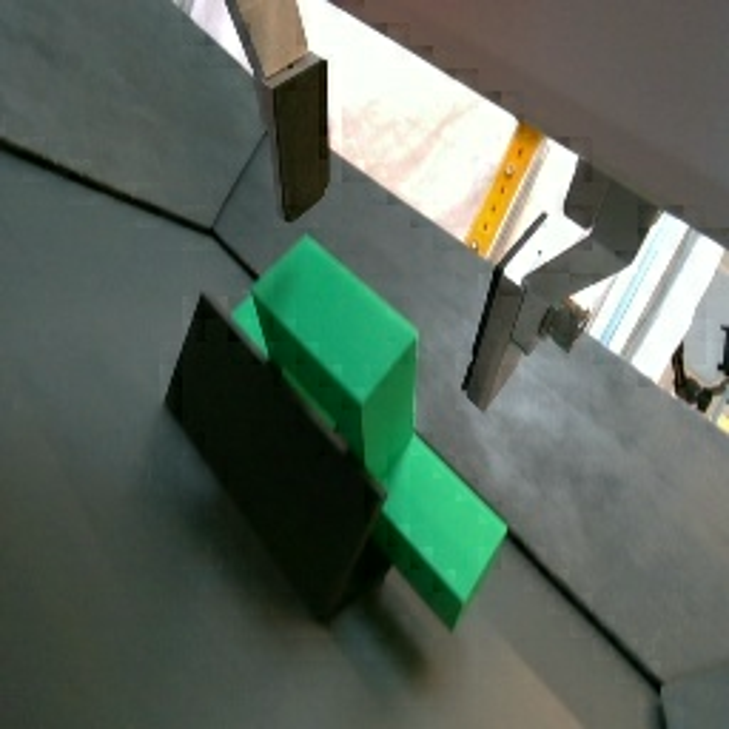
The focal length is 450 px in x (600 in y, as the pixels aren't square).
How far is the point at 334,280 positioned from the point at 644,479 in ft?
1.129

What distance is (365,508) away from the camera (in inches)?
6.66

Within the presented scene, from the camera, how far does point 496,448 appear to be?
397mm

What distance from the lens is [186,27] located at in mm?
533

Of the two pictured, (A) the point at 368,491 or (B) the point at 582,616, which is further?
(B) the point at 582,616

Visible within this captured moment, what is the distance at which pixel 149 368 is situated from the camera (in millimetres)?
245

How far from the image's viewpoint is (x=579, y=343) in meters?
0.450

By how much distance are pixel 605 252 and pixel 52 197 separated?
399 mm

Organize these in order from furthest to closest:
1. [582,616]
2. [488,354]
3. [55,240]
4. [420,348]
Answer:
[420,348] → [582,616] → [55,240] → [488,354]

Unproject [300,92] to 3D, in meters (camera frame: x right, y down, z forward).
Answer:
(-0.017, -0.064, 0.139)

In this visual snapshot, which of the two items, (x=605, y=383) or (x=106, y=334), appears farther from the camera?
(x=605, y=383)

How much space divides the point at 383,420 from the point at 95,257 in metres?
0.253

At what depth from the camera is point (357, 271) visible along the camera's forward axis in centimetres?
51.0

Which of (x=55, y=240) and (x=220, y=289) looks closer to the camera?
(x=55, y=240)

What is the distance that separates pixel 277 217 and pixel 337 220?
74 millimetres

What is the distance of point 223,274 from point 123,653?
37.3cm

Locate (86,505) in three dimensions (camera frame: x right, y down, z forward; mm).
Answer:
(-94, 36, 155)

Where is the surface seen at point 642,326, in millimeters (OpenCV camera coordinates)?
(317, -35, 489)

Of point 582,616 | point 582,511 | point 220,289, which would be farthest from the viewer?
point 220,289

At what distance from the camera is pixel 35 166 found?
37.9cm

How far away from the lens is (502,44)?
6.4 cm

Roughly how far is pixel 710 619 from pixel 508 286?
1.154 ft

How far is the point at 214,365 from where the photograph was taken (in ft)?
0.693
